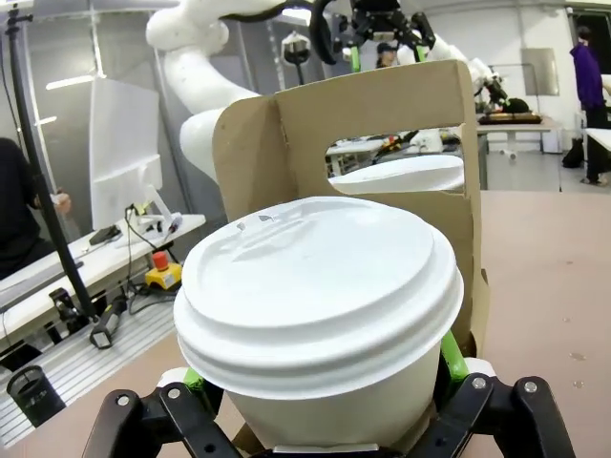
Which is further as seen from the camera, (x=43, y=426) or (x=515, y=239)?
(x=515, y=239)

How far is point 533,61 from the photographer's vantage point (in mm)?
4204

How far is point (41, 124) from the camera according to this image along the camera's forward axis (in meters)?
1.774

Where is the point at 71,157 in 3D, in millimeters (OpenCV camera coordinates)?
(-1689, -549, 2003)

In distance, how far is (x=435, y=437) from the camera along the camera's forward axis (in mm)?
70

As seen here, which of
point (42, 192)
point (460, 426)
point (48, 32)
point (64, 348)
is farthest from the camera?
point (48, 32)

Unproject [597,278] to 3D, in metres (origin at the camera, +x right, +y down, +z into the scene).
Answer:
(0.336, 0.050, 0.305)

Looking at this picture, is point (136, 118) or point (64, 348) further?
point (136, 118)

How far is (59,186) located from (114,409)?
2546 millimetres

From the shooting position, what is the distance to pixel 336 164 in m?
2.290

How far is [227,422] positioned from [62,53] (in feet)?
8.940

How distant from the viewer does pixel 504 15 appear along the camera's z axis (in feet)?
13.696

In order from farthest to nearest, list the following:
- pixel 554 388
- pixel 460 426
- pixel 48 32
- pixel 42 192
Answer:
pixel 48 32 → pixel 42 192 → pixel 554 388 → pixel 460 426

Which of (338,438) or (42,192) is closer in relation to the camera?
(338,438)

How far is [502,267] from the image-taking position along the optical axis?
0.386 meters

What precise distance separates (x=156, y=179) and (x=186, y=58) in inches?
19.72

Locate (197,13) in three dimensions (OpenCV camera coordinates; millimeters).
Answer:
(-249, -489, 628)

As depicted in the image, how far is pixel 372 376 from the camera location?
2.82 inches

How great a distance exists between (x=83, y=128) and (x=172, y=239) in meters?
1.871

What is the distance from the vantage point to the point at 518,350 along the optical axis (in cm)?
25.1

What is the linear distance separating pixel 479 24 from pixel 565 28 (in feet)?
4.956

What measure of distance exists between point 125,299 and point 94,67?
2215mm

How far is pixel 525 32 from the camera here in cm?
409.7
